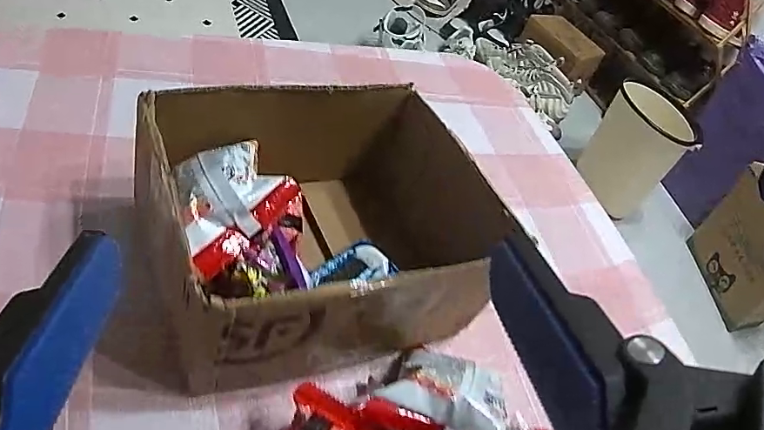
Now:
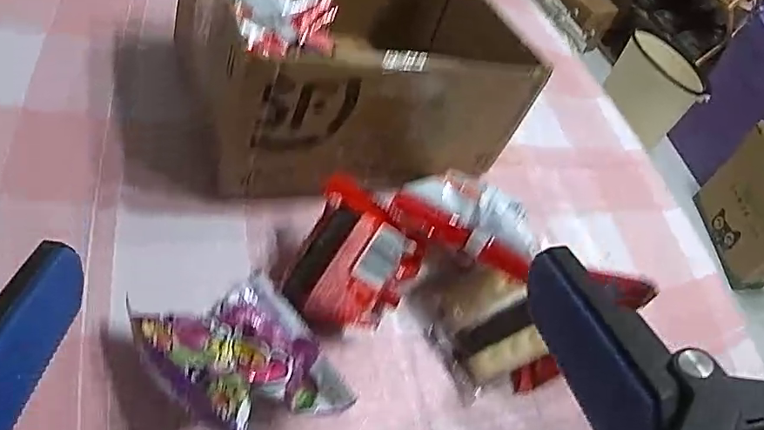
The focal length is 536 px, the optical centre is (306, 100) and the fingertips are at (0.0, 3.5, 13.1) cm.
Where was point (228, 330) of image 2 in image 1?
out of view
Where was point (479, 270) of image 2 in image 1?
out of view
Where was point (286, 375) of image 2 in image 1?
out of view
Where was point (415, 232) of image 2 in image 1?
out of view
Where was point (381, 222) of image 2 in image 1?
out of view
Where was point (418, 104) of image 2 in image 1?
[388, 306]
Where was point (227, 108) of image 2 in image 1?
[189, 325]
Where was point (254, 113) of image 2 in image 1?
[215, 341]
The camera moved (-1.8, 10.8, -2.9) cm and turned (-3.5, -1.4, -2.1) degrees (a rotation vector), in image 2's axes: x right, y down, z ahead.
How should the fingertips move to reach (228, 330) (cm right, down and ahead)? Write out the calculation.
Match in image 1: out of view, so can't triangulate
Estimated depth ≈ 24.2 cm
Right of the camera ≈ -3.8 cm
Down from the camera ≈ 11.2 cm
From the fingertips = (right, down, depth) - fingertips = (-3.8, 11.2, 24.2) - (0.0, 3.5, 13.1) = (-3.8, 7.7, 11.1) cm
Is that point where the fingertips would close? no
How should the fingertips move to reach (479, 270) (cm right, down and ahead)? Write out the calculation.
Match in image 1: out of view, so can't triangulate
Estimated depth ≈ 32.7 cm
Right of the camera ≈ 11.4 cm
Down from the camera ≈ 11.2 cm
From the fingertips = (right, down, depth) - fingertips = (11.4, 11.2, 32.7) - (0.0, 3.5, 13.1) = (11.4, 7.7, 19.6) cm
Is that point where the fingertips would close? no
